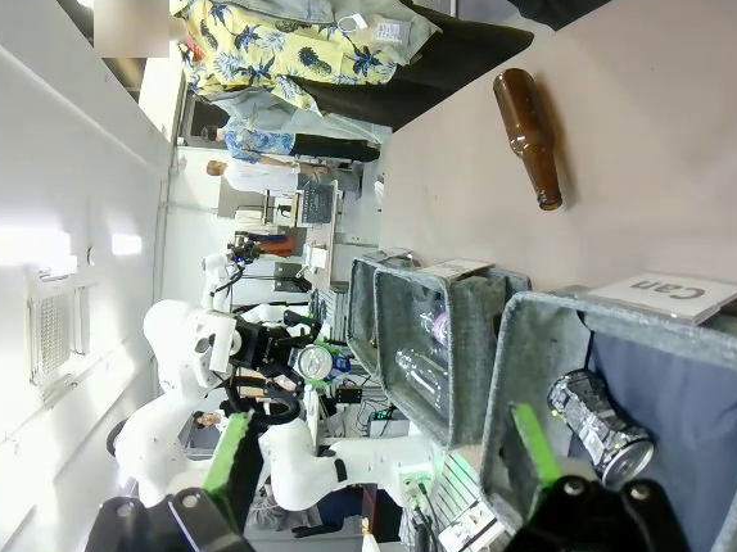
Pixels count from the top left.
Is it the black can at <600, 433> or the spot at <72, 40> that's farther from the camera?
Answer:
spot at <72, 40>
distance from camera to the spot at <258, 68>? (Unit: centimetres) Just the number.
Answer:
112.3
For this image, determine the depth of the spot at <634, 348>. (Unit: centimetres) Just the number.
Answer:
35.1
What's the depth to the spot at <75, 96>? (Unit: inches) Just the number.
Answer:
104.8
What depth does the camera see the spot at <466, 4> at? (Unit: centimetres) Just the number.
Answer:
268.0
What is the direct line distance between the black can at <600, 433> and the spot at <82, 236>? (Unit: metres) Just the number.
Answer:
3.726
